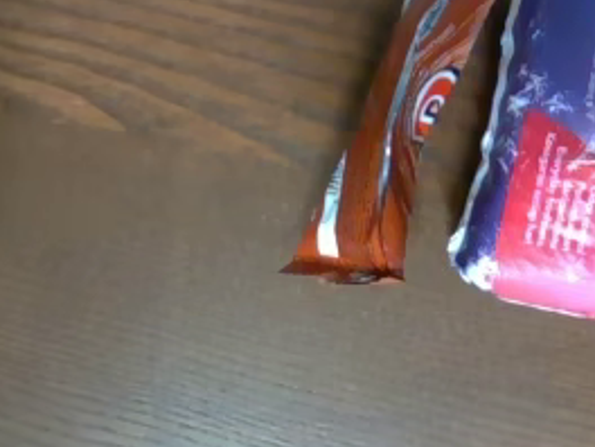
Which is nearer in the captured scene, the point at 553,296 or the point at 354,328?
the point at 553,296

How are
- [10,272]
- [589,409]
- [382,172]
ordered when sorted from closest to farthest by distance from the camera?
[382,172]
[589,409]
[10,272]

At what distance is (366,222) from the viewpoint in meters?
0.268

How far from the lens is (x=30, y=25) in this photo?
13.09 inches

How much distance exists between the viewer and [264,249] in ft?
1.037

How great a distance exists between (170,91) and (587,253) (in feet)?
0.606

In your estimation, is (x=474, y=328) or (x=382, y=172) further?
(x=474, y=328)

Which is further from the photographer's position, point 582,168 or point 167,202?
point 167,202

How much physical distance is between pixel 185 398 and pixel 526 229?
0.518 ft

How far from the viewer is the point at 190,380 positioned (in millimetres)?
314

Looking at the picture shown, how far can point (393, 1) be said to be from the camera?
1.050 feet

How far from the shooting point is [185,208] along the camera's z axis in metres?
0.320

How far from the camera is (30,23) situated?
33.3 cm

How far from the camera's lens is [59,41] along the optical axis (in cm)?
33.1

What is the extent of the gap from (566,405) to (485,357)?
37mm

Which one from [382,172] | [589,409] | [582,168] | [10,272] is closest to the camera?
[582,168]

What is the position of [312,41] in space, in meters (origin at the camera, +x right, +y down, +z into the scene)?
(0.006, -0.080, 0.321)

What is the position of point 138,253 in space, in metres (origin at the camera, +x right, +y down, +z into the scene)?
(-0.070, 0.013, 0.320)

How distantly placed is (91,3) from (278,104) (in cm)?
10.0

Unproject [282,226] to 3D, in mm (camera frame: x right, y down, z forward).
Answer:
(-7, 1, 316)

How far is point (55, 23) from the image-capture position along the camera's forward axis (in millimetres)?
332

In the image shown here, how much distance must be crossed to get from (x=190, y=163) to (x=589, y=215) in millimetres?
164

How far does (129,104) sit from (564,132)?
18.3 cm
